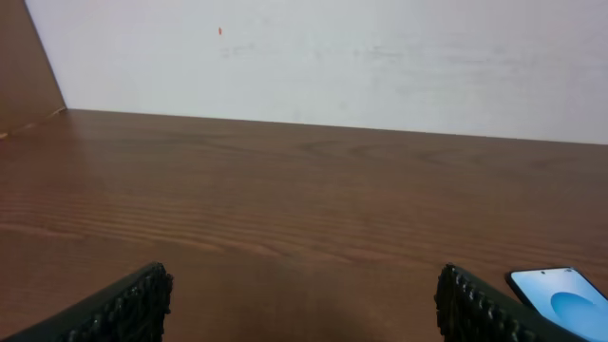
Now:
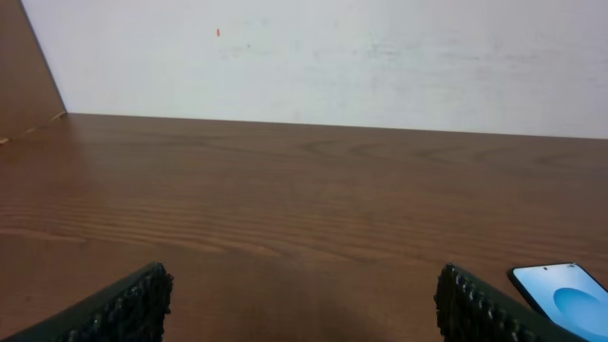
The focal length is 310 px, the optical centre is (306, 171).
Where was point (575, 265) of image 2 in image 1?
[572, 270]
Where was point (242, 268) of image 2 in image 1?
[241, 267]
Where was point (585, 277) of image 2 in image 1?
[583, 282]
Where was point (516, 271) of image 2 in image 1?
[514, 274]
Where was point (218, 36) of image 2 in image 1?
[220, 35]
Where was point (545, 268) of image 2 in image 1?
[543, 272]
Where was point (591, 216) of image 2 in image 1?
[589, 220]
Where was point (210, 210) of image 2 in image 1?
[209, 209]
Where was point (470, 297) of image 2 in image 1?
on the gripper
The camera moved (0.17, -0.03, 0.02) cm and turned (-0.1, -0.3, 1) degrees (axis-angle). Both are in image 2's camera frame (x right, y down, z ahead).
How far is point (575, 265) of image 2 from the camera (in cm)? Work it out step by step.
Match in image 1: (572, 270)
Lens distortion: small
With the camera's turn undone = (572, 270) rotated by (0.1, 0.3, -1) degrees = (576, 265)
Shift in x = 576 − 575 = 1 px, too small to triangulate
Estimated depth ≈ 30.5 cm
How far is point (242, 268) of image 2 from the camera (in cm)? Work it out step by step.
Match in image 1: (241, 267)
Lens distortion: small
With the camera's turn undone = (241, 267) rotated by (0.1, 0.3, -1) degrees = (244, 267)
Shift in x = 244 − 242 = 2 px, too small to triangulate
Estimated depth ≈ 30.7 cm
